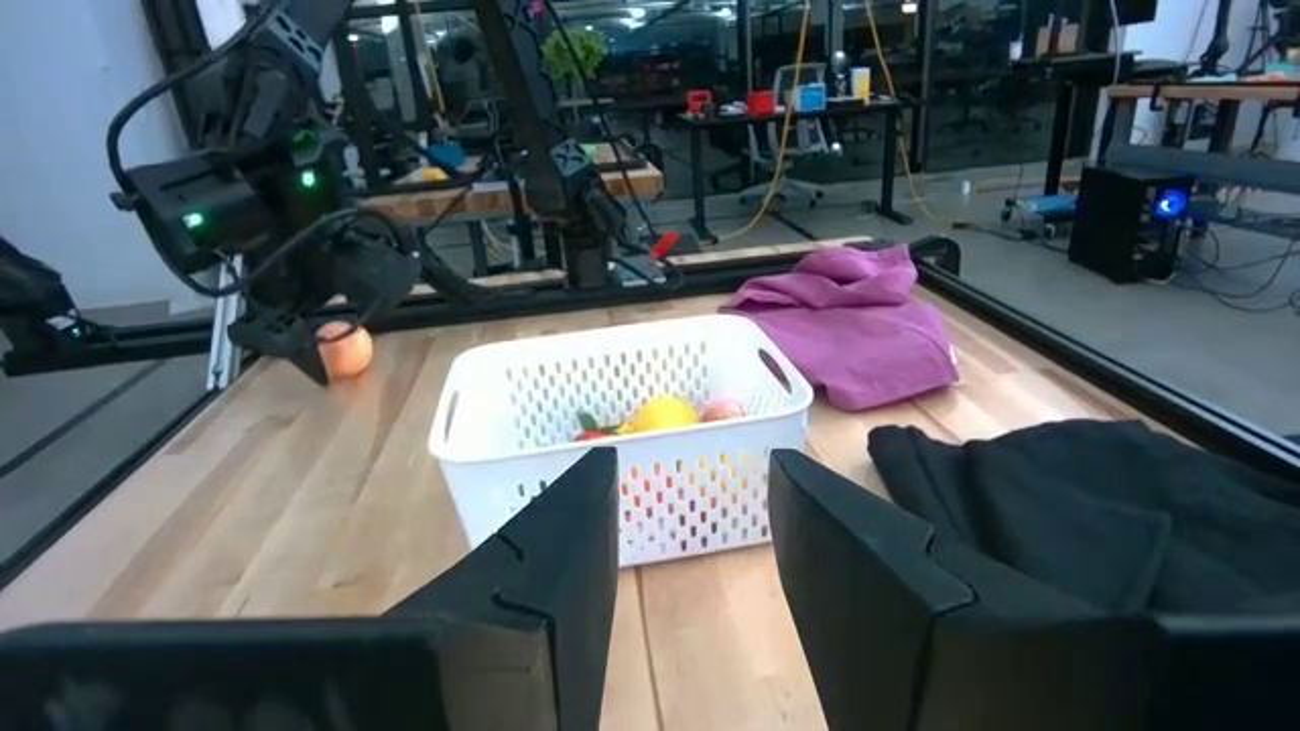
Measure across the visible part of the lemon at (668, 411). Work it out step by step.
Physical size ≈ 3.6 cm
Endpoints: (635, 415), (694, 409)
Apparent size = √((694 - 635)² + (415 - 409)²) = 59 px
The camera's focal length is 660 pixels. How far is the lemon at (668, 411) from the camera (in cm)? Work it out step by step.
Distance = focal length · physical size / apparent size = 660 · 3.6 / 59 = 40.3 cm
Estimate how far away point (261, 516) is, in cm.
42.7
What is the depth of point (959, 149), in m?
4.241
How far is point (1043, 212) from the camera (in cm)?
366.8
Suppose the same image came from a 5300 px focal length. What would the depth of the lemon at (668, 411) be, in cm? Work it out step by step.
Distance = focal length · physical size / apparent size = 5300 · 3.6 / 59 = 323.4 cm
